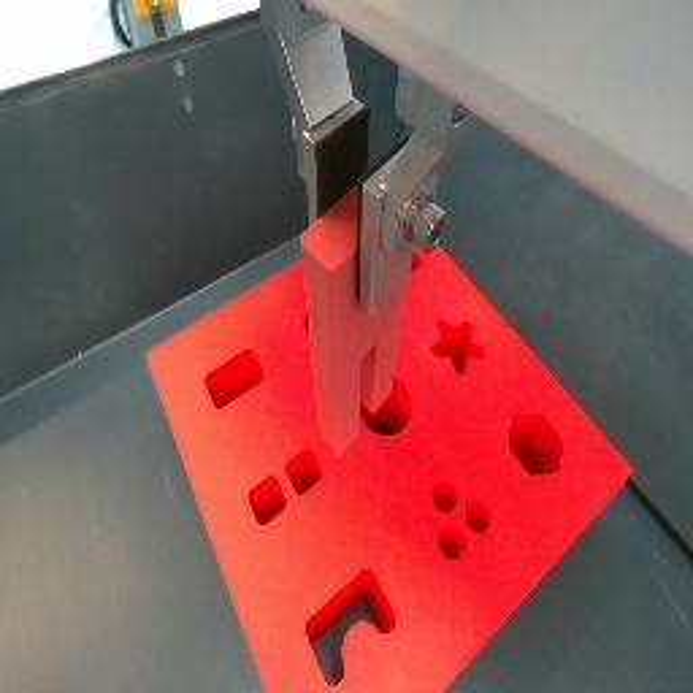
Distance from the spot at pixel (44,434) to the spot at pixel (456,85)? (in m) I'd say 0.351 metres.
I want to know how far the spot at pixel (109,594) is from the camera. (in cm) Close to 26.4 centimetres.
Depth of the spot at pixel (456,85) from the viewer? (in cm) It's roughly 7.5 centimetres from the lens.
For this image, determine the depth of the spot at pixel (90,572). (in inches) Close to 10.6 inches.
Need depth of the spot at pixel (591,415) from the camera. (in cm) Depth: 32.0 centimetres.
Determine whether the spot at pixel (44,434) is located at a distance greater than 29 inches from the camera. No
